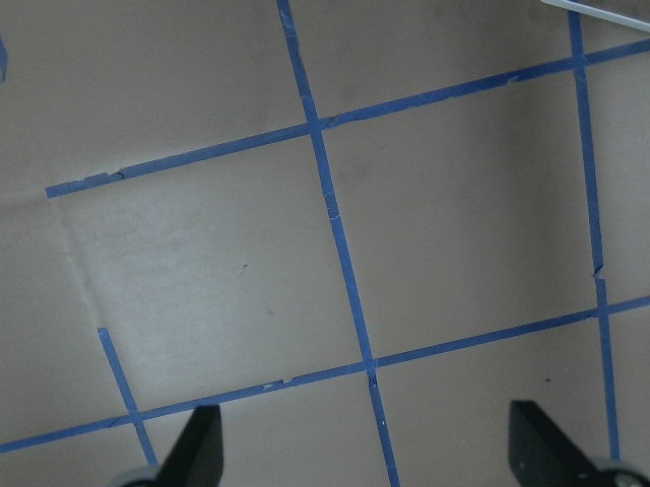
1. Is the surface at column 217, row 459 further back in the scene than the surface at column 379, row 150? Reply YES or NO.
NO
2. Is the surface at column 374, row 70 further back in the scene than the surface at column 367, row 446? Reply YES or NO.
NO
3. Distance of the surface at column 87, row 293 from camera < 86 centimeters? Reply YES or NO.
YES
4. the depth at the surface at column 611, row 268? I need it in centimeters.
45.7 centimeters
